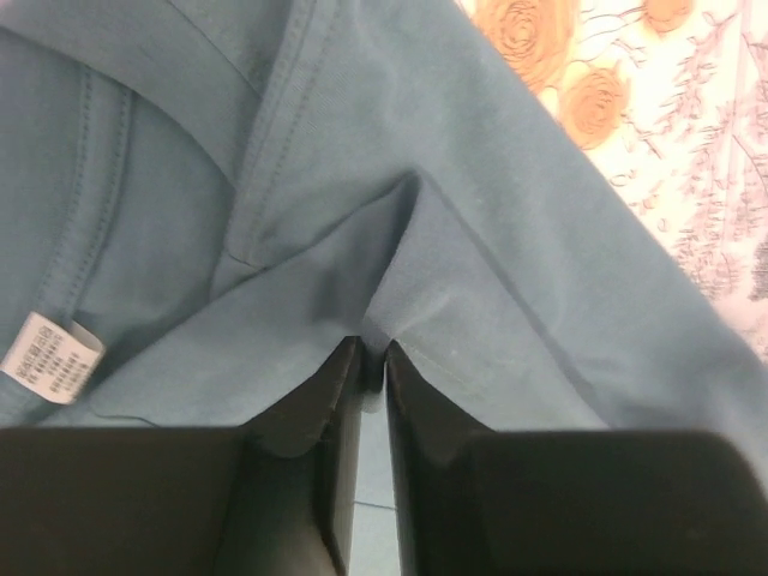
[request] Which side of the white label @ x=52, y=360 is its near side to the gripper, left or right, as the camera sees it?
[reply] right
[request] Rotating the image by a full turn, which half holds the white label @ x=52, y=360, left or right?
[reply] left
